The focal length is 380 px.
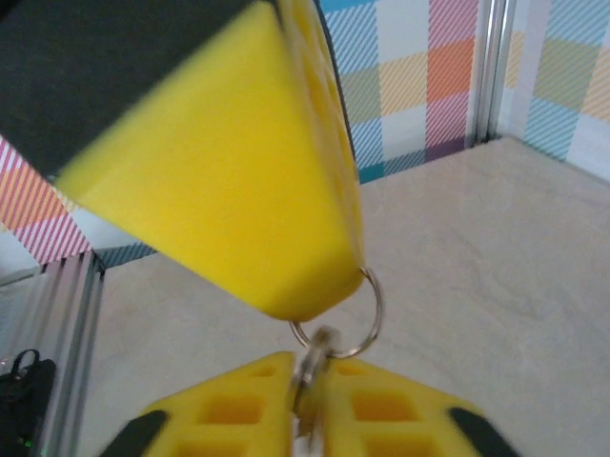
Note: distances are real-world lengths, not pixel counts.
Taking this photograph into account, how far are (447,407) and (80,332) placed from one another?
0.52m

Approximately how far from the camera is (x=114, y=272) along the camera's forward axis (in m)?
0.56

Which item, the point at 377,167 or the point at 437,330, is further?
the point at 377,167

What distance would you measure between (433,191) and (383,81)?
0.656ft

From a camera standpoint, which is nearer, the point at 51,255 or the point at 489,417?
the point at 489,417

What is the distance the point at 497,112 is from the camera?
0.68 metres

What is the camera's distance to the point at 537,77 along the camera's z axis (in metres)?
0.58

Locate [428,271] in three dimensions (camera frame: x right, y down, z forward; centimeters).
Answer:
(15.3, 5.0, 44.8)

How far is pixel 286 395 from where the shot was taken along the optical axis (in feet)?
0.23

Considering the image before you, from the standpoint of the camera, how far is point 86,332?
0.47 m

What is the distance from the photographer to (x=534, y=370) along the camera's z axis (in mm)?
334

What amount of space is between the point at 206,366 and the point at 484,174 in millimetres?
486

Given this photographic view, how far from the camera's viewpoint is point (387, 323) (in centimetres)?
40.1

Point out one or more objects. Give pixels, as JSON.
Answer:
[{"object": "thin metal key ring", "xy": [374, 304]}]

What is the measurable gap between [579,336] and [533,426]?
4.25 inches

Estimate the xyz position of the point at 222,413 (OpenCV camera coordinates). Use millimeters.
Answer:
(-15, 35, 72)

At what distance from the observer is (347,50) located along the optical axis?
56.3 cm

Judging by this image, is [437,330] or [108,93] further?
[437,330]
